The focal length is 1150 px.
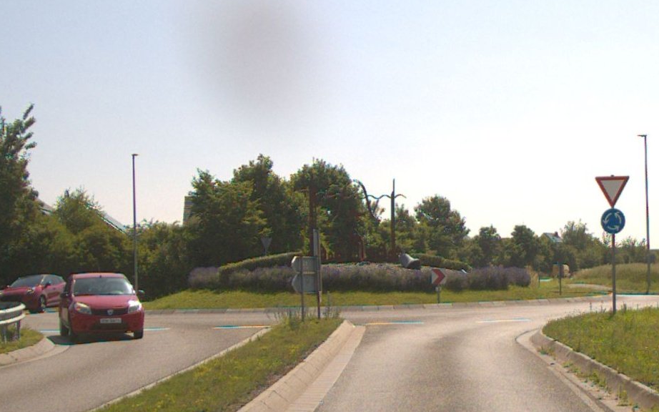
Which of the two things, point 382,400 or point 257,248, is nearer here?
point 382,400

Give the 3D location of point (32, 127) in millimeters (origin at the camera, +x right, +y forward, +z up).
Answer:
(-16192, 66267, 4029)

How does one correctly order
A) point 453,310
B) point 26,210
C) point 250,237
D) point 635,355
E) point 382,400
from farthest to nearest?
point 250,237
point 26,210
point 453,310
point 635,355
point 382,400

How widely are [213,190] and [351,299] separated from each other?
3667cm

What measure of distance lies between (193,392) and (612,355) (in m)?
7.08

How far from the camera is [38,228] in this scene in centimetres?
6597

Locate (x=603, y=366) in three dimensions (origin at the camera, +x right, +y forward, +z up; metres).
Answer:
(3.65, 15.05, -2.03)

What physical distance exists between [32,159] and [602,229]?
150 ft

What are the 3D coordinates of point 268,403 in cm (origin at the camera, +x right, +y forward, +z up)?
(-58, 1112, -181)

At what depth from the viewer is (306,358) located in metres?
16.6

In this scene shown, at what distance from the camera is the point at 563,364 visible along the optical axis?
55.4 feet

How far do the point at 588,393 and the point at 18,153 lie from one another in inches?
2270

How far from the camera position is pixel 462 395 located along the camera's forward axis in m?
12.2

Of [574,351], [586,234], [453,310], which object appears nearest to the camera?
[574,351]

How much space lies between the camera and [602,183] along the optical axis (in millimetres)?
27854

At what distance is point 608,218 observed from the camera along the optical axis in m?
27.8

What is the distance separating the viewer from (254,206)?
261ft

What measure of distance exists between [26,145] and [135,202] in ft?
22.1

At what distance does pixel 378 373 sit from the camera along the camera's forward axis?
1601 cm

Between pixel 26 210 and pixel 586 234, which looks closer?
pixel 586 234

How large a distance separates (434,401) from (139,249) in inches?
2775

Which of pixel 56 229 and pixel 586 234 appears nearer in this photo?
pixel 586 234

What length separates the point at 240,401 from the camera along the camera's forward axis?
34.2 feet
